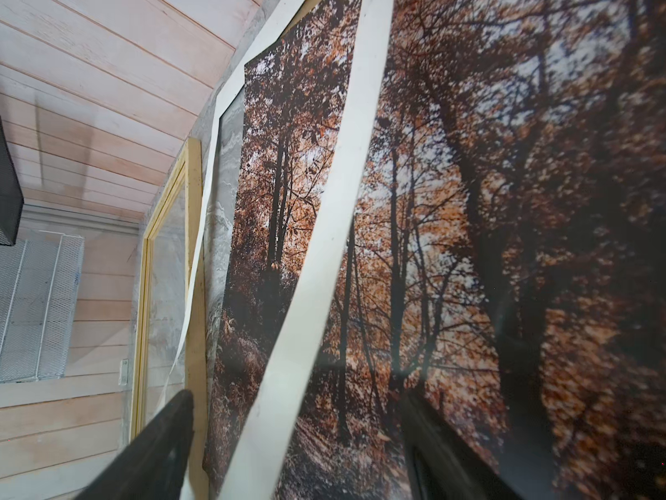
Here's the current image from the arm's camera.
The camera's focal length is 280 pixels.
the point at (558,290) depth estimate - 102 mm
measured depth of the point at (5,335) - 520 mm
camera-to-point at (559,80) distance - 108 mm
measured depth of the point at (543,168) - 108 mm
the point at (31,29) camera distance - 300 mm
est. distance the point at (249,347) to the point at (31,29) - 467 mm
viewer distance to the point at (249,347) - 233 mm
